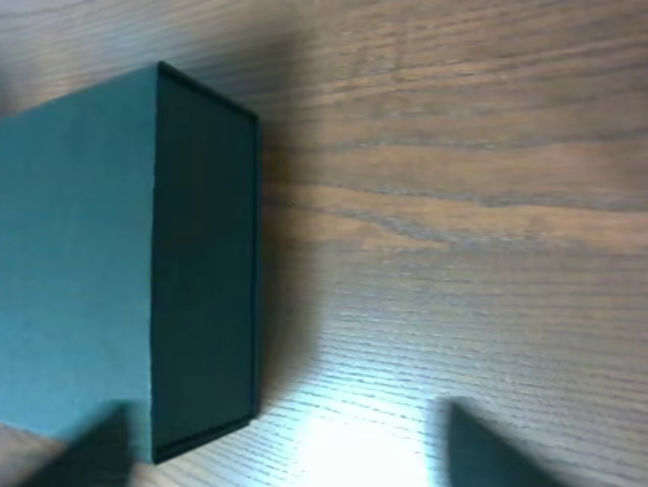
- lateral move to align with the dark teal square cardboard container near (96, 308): 90 mm to the left.
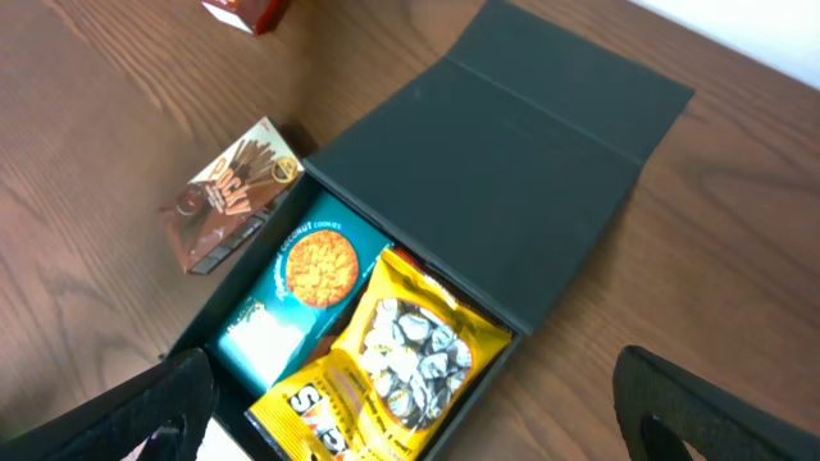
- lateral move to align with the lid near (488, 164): 62 mm to the right.
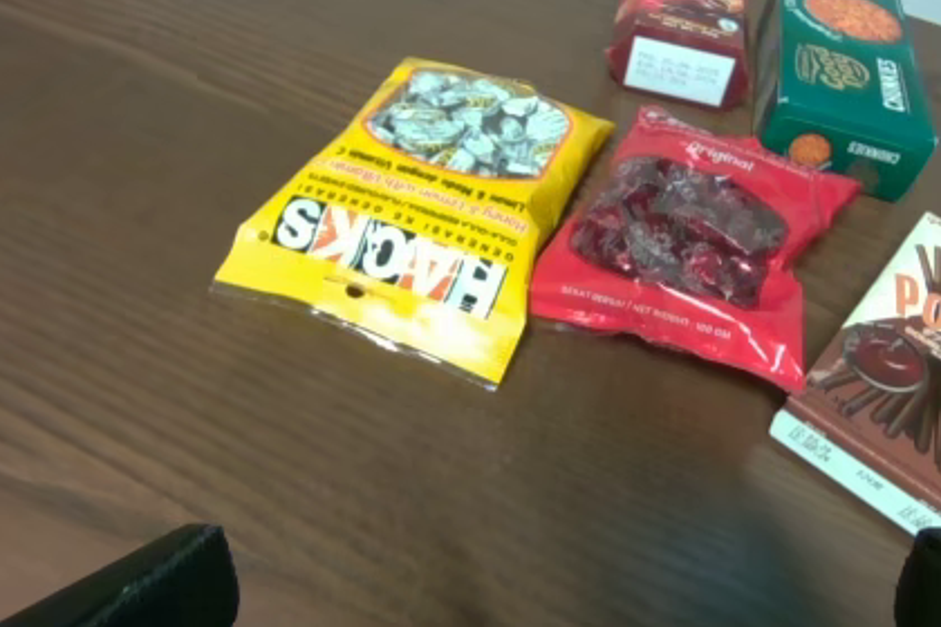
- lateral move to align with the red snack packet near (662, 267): 38 mm to the right.
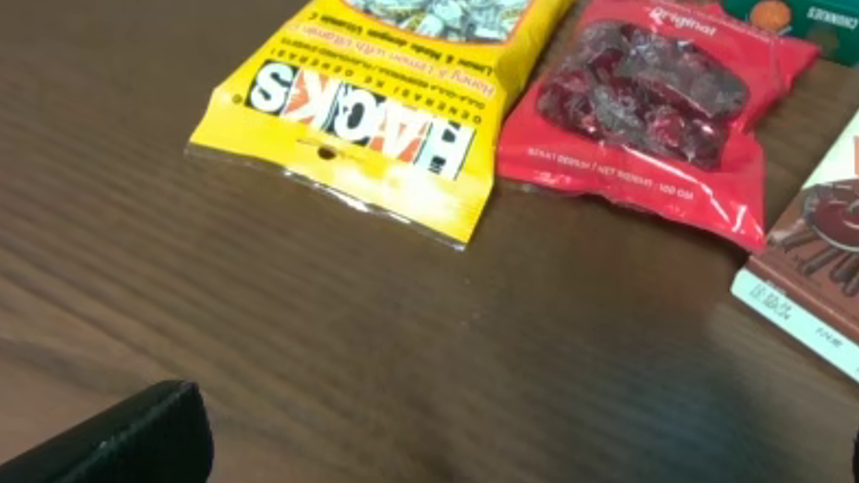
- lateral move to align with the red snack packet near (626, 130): 38 mm to the right.
